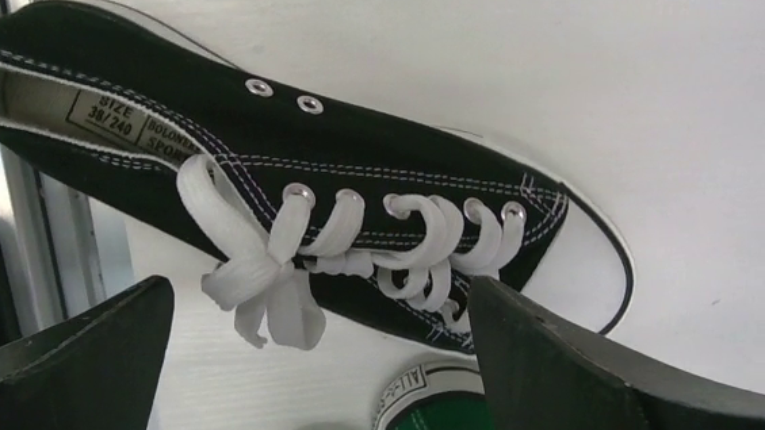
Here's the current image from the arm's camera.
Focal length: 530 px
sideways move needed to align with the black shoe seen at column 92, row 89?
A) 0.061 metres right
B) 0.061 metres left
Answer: B
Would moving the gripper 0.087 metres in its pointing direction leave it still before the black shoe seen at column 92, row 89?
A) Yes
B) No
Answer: B
